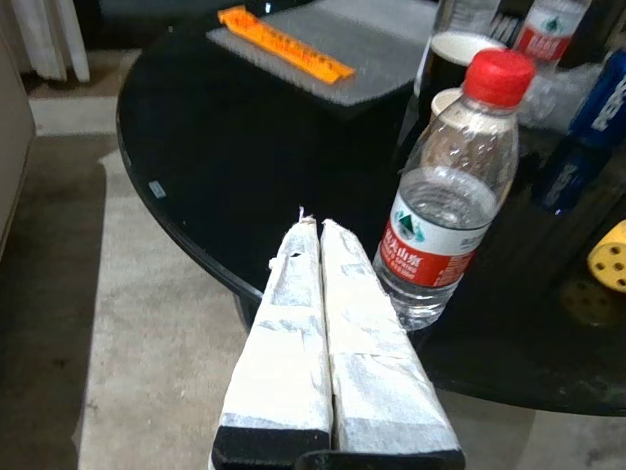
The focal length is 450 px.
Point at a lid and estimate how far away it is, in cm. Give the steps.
Pixel: (502, 71)
Edge pixels: (469, 66), (527, 86)
Span in pixels = sqrt((527 - 469)^2 + (86 - 66)^2) = 61 px
Actual span: about 3.1 cm
Depth = focal length * actual span / span in pixels = 450 * 3.1 / 61 = 22.9 cm
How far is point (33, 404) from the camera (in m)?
0.746
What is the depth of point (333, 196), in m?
0.484
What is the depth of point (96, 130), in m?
1.283
